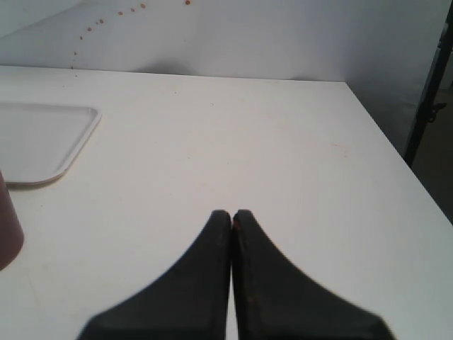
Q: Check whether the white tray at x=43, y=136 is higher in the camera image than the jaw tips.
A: Yes.
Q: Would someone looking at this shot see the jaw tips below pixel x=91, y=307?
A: No.
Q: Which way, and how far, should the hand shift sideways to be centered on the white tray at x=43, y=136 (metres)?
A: Maybe 0.25 metres to the left.
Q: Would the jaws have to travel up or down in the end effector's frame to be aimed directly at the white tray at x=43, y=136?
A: Shift down.
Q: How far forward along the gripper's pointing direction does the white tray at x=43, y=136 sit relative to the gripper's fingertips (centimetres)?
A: 36 centimetres from the fingertips.
